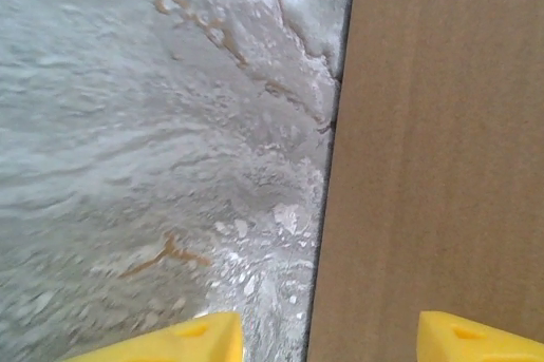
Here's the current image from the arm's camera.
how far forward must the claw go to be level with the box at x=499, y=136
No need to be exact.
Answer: 2 cm.
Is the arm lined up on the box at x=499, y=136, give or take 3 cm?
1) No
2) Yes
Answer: 1
